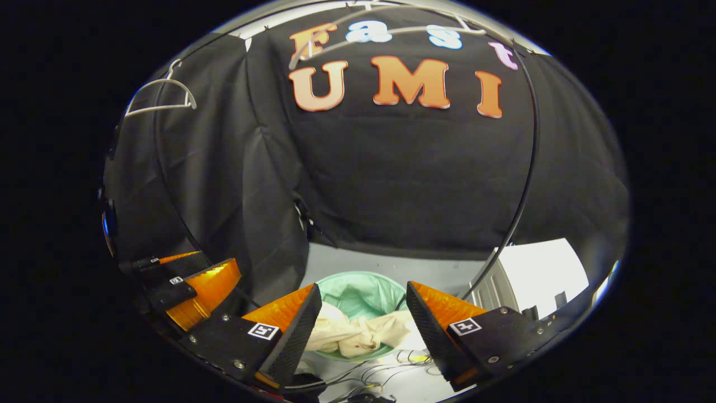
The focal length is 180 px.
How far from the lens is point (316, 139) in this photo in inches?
34.14

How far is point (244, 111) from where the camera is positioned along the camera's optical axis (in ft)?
2.215

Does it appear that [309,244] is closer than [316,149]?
No

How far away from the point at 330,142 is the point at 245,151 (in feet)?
1.533

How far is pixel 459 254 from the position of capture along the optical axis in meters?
0.923

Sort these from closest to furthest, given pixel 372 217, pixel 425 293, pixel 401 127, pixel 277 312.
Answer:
pixel 277 312
pixel 425 293
pixel 401 127
pixel 372 217

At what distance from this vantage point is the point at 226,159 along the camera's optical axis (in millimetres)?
699

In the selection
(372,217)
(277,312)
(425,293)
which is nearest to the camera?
(277,312)

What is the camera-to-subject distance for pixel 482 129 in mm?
671

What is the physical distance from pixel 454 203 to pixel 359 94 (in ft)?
2.626

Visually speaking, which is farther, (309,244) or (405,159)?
(309,244)

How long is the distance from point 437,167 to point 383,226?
0.477 metres

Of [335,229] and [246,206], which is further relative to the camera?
[335,229]

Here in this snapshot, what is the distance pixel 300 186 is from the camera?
103.5cm

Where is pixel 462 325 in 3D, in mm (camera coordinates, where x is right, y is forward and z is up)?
(54, 61, -71)

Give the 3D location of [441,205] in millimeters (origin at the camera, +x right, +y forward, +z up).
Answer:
(440, 886, 3)

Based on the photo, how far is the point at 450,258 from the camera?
91.8 cm

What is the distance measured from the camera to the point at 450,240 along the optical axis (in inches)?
37.67

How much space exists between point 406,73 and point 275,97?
734 mm

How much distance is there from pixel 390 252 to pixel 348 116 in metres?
0.891

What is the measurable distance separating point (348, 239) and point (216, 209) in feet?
2.645

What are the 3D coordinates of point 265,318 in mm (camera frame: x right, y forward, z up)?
(-59, 80, -80)

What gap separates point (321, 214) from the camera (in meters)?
1.064
